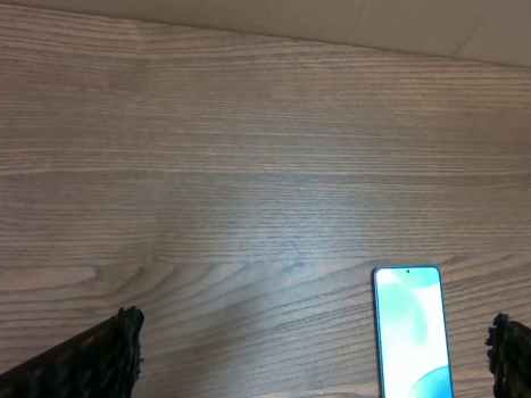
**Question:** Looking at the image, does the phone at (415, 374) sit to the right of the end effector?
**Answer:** Yes.

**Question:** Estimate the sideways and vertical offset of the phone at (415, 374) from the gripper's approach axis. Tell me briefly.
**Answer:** Shift 96 millimetres to the right and 239 millimetres down.

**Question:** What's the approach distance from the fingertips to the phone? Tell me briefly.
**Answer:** 183 millimetres ahead.

